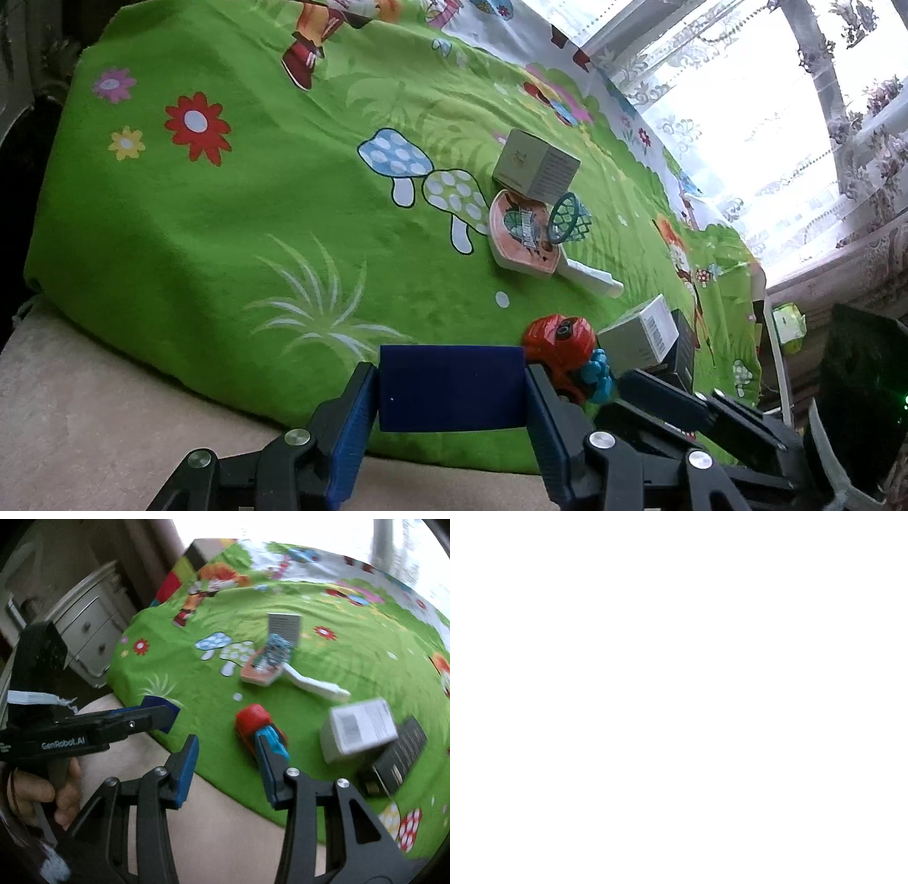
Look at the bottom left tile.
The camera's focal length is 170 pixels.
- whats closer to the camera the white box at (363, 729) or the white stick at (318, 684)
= white box
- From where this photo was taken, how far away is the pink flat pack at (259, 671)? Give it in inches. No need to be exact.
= 7
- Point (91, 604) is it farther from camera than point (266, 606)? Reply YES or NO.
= YES
